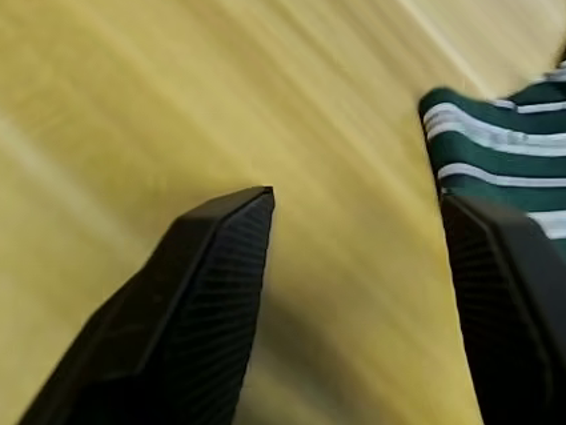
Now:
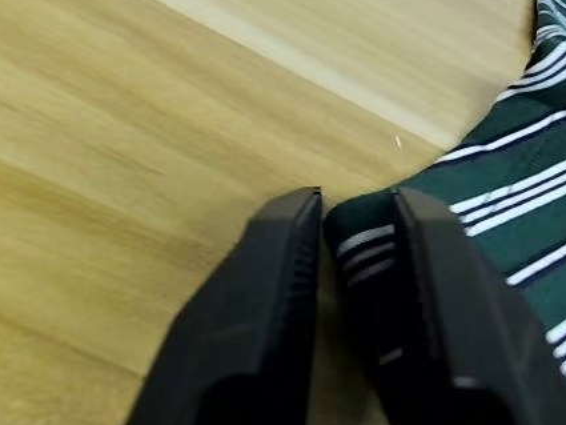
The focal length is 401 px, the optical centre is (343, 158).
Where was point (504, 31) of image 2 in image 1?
[541, 50]
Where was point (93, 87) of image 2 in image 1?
out of view
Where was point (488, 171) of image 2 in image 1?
[514, 116]
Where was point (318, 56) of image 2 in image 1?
[426, 12]
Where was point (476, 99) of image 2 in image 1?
[515, 81]
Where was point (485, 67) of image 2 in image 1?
[524, 66]
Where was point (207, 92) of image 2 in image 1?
[364, 3]
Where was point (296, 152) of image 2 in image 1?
[405, 58]
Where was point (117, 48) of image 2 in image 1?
out of view
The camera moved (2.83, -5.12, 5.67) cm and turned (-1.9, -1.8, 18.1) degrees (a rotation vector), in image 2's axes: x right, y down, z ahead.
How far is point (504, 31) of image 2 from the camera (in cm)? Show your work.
In image 1: (541, 50)
Lens distortion: small
With the camera's turn undone = (541, 50) rotated by (1.9, 1.8, -18.1) degrees = (512, -26)
Shift in y = -26 − 31 = -57 px
Pixels from centre = -26 − 158 = -184 px
Depth = (focal length × move down − pixels from centre × move ahead) ÷ shift = (401 × (-5.12) − (-184) × 5.67) ÷ (-57) = (-2053.12 − (-1043.28)) ÷ (-57) = -1009.84 ÷ (-57) = 17.7 cm
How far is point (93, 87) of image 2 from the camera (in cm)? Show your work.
In image 1: out of view, so can't triangulate
Estimated depth ≈ 9.3 cm
